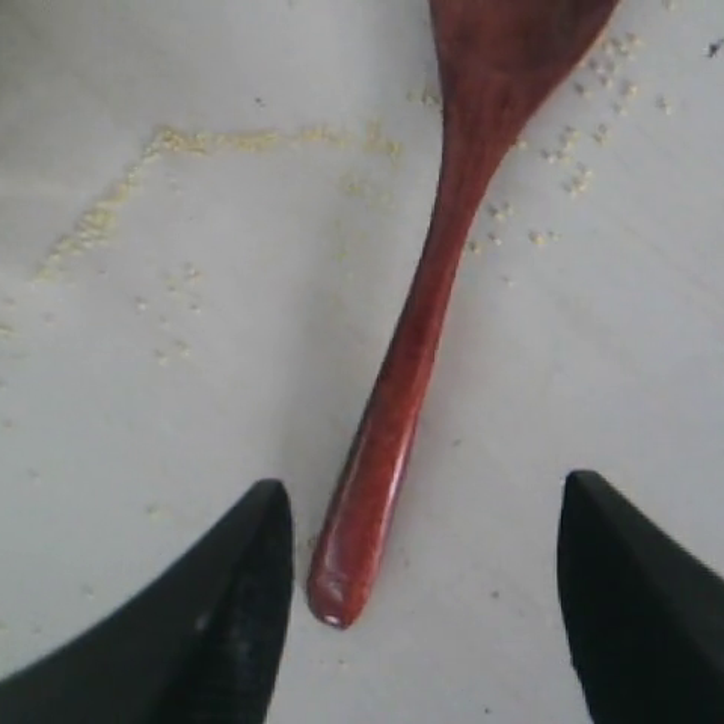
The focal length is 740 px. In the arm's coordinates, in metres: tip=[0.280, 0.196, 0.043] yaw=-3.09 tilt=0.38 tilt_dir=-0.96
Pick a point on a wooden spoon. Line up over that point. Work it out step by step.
Wooden spoon: pixel (506, 52)
Spot straight below the gripper: (462, 463)
Gap right in the picture ≈ 0.008 m
Gap up in the picture ≈ 0.090 m
Picture right, in the arm's axes = (cos(yaw), sin(yaw)) = (cos(-3.09), sin(-3.09)) = (-0.999, -0.052)
Picture up, in the arm's axes = (-sin(yaw), cos(yaw)) = (0.052, -0.999)
Move = gap right * picture right + gap up * picture up = 0.008 * (-0.999, -0.052) + 0.090 * (0.052, -0.999) = (-0.003, -0.090) m
Goal = tip + move = (0.280, 0.196) + (-0.003, -0.090) = (0.277, 0.106) m
Distance to move = sqrt((-0.003)^2 + (-0.090)^2) = 0.090 m
Already lined up (within 0.02 m)? 0.090 >= 0.02, so no
